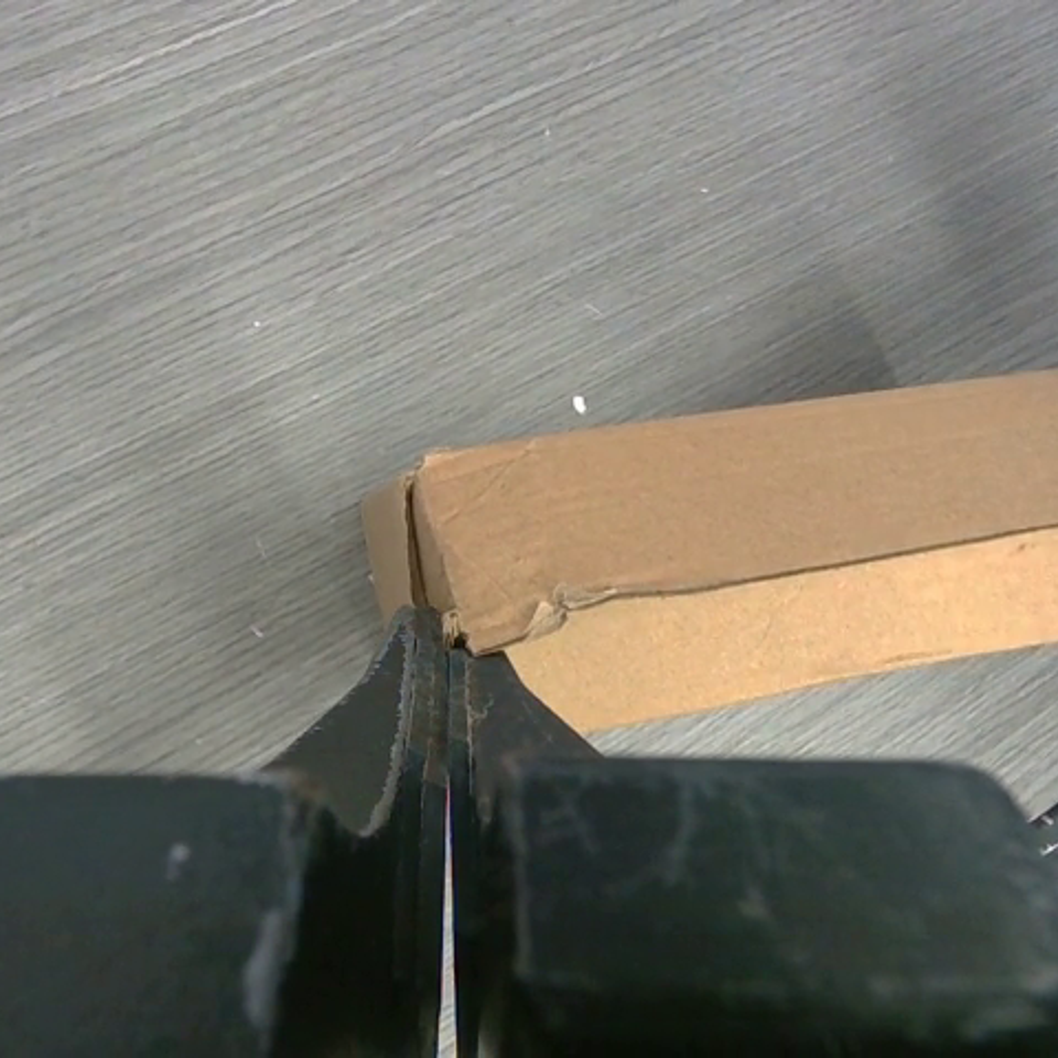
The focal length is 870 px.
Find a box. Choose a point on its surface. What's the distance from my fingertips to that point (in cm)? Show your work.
Where the fingertips would meet: pixel (445, 639), depth ~ 14.9 cm
Box: pixel (695, 563), depth ~ 14.3 cm
Ahead = object depth - fingertip depth = 14.3 - 14.9 = -0.6 cm
Right of the fingertips ~ 4.1 cm
Down from the fingertips ~ -1.3 cm
Distance = sqrt(ahead**2 + right**2 + down**2) = sqrt((-0.6)**2 + 4.1**2 + (-1.3)**2) = 4.3 cm
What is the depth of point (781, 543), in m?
0.147
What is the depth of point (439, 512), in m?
0.145
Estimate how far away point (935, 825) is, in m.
0.033
